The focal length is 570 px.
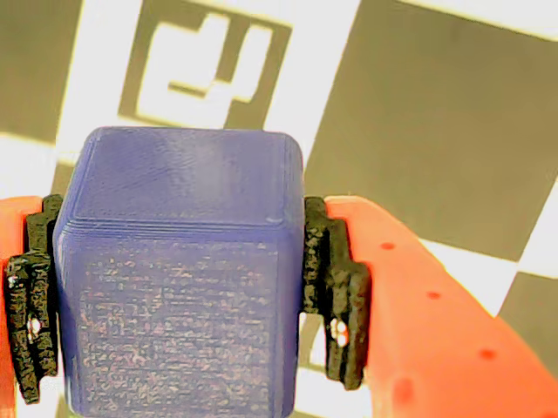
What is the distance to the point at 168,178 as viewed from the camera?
0.379ft

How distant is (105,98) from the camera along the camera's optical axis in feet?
0.882

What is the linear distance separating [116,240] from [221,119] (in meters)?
0.174

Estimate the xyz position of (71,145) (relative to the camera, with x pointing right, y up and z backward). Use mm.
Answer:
(-112, 28, -277)

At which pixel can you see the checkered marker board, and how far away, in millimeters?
[437, 123], 270 millimeters

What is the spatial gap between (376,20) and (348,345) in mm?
187

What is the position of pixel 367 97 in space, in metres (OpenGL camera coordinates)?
(0.032, 0.050, -0.268)

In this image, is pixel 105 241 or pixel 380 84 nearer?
pixel 105 241

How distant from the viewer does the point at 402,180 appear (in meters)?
0.281

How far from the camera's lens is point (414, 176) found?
0.918 feet

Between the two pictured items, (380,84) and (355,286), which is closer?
(355,286)

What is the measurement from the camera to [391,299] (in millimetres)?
97

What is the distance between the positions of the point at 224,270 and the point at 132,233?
0.059 feet

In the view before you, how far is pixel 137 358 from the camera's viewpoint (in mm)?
110

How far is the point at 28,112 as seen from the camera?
0.271 meters

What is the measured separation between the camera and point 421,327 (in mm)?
89

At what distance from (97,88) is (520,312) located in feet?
0.815

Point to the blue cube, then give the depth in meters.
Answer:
[178, 279], 0.106 meters
